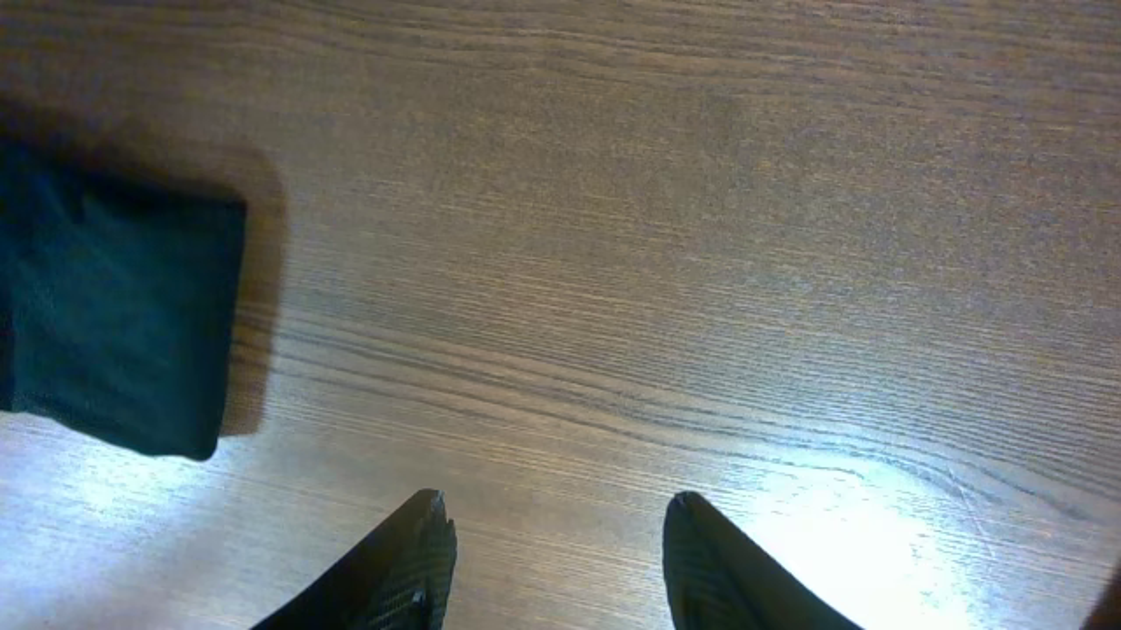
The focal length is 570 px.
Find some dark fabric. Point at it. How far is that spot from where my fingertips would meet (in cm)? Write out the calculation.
Where the fingertips would meet: at (554, 521), depth: about 9.5 cm
Dark fabric: at (118, 247), depth: about 28.9 cm
Ahead = object depth - fingertip depth = 28.9 - 9.5 = 19.4 cm
Right of the fingertips: about -22.4 cm
Down from the fingertips: about -6.8 cm
Total distance = sqrt(ahead^2 + right^2 + down^2) = sqrt(19.4^2 + (-22.4)^2 + (-6.8)^2) = 30.4 cm
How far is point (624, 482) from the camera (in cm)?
29.2
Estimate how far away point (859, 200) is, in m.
0.25
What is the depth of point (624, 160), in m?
0.26
